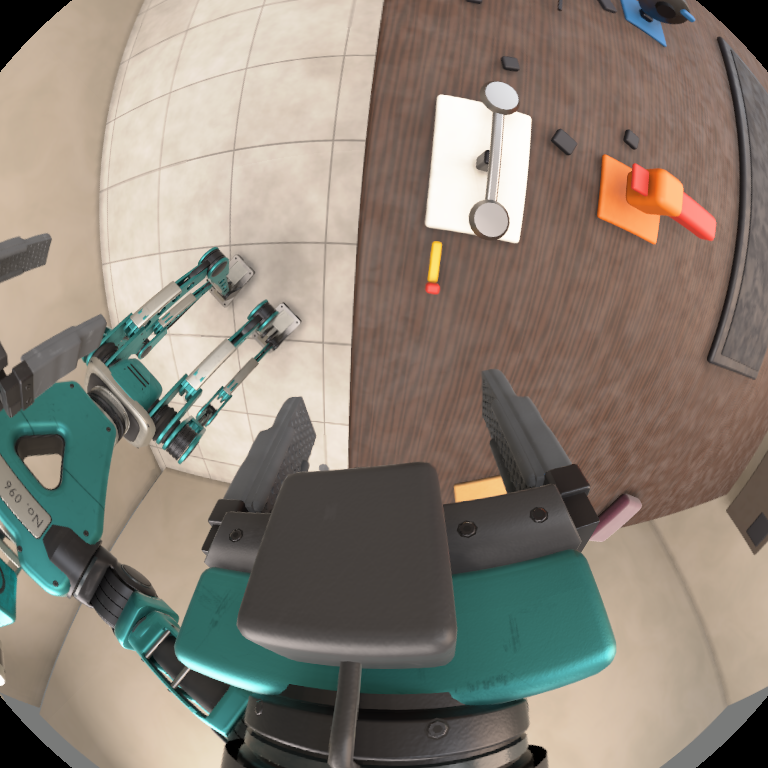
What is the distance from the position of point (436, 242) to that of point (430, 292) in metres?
0.059

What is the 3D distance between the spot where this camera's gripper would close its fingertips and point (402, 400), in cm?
28.1

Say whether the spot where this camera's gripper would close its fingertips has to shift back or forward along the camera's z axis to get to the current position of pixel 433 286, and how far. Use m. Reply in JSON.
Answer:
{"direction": "forward", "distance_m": 0.163}

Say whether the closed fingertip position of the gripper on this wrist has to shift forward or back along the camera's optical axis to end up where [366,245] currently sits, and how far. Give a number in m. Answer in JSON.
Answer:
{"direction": "forward", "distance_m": 0.177}

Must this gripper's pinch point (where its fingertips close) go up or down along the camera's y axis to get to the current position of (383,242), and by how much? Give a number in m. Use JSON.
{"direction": "up", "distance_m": 0.182}

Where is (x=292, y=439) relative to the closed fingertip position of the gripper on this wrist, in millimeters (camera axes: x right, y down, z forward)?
(-48, 15, -23)

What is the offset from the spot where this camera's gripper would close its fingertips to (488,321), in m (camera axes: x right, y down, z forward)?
(0.134, -0.095, 0.217)

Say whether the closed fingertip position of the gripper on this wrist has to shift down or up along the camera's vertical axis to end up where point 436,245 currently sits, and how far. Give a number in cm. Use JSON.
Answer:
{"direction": "up", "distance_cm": 16.8}

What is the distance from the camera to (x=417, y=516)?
4.3 centimetres

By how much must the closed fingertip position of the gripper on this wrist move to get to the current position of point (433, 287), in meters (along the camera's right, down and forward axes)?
(0.051, -0.120, 0.163)

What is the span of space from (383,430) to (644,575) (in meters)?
2.076

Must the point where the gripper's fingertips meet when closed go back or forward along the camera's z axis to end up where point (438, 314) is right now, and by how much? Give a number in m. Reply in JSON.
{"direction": "forward", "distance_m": 0.216}

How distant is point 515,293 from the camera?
354mm

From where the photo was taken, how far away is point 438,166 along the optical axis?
0.897 feet

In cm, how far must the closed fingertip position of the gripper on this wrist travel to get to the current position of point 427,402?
28.7

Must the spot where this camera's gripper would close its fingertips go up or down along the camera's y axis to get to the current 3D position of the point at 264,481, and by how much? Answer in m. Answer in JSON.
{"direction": "down", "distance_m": 0.025}

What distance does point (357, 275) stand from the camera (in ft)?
1.167

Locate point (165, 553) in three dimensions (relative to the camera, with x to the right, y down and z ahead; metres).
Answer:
(-1.172, 0.909, 1.113)

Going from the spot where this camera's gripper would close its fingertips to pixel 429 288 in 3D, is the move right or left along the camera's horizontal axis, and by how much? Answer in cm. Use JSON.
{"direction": "right", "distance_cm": 4.6}
